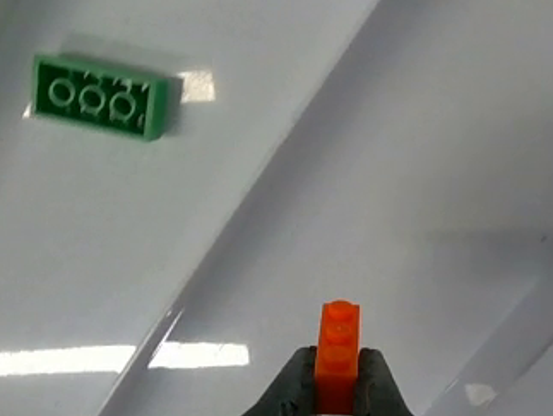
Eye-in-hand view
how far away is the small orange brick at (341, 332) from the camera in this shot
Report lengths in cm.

12.8 cm.

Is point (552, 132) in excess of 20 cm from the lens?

Nope.

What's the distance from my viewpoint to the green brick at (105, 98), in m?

0.182 m.

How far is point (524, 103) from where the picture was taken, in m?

0.170 m.

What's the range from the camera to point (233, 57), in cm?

18.2 cm.

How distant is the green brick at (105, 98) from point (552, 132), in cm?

11.6 cm.

